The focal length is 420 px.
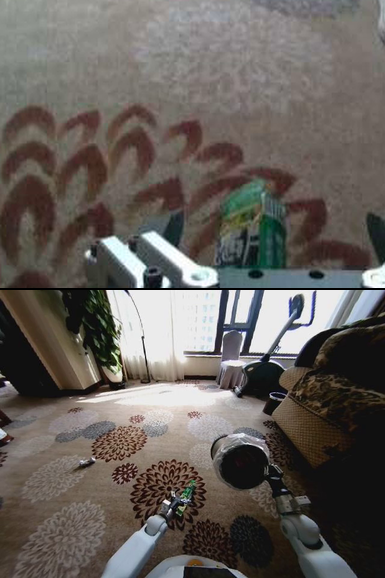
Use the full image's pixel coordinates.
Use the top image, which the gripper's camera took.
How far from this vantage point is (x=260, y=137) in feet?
1.668

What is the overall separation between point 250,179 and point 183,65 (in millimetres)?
224

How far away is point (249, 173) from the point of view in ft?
1.521

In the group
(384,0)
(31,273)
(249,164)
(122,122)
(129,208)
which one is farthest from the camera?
(384,0)

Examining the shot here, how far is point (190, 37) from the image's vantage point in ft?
2.282

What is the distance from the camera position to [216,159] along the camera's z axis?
47.9 centimetres

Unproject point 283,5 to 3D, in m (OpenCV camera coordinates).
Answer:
(0.186, -0.215, 0.824)

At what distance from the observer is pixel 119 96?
0.566m

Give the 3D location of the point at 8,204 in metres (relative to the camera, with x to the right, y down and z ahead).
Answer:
(-0.173, 0.041, 0.431)

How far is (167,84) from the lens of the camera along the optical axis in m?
0.590

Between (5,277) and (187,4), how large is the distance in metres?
0.530

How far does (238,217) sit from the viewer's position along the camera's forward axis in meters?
0.361

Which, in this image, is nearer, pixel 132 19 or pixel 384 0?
pixel 132 19

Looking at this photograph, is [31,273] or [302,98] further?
[302,98]

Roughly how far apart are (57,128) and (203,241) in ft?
0.728

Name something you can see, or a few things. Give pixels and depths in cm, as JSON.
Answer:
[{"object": "green wrapper", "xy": [253, 225], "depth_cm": 34.7}]

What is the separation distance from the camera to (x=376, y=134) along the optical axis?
0.518 m

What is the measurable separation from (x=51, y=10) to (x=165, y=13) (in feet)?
0.645
